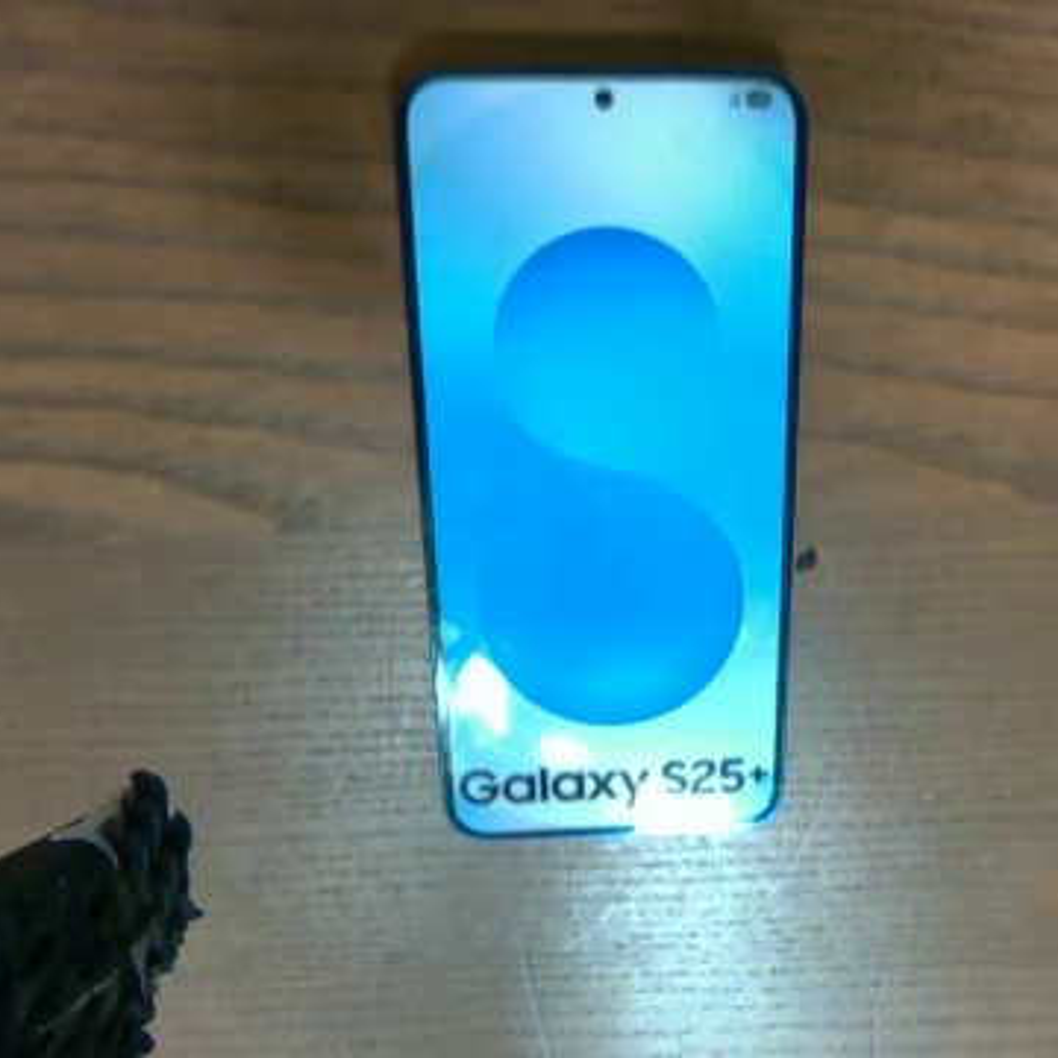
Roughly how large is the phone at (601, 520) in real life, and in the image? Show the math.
Physical span ~ 15.6 cm
Edge pixels: (601, 69), (601, 830)
Apparent span = 830 - 69 = 761 px
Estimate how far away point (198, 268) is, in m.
0.182
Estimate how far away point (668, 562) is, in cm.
19.7
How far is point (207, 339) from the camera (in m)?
0.185
